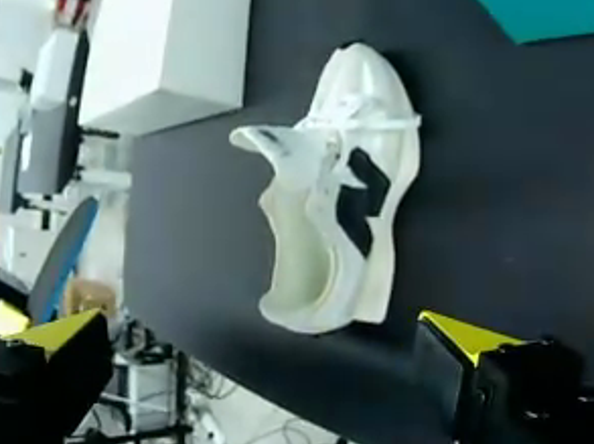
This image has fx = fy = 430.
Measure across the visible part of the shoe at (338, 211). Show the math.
Real span ≈ 24.1 cm
Opposite edges: (317, 85), (358, 320)
Span in the image = √((358 − 317)² + (320 − 85)²) = 239 px
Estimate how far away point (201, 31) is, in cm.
58.9
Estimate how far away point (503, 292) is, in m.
0.312
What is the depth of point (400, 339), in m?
0.381
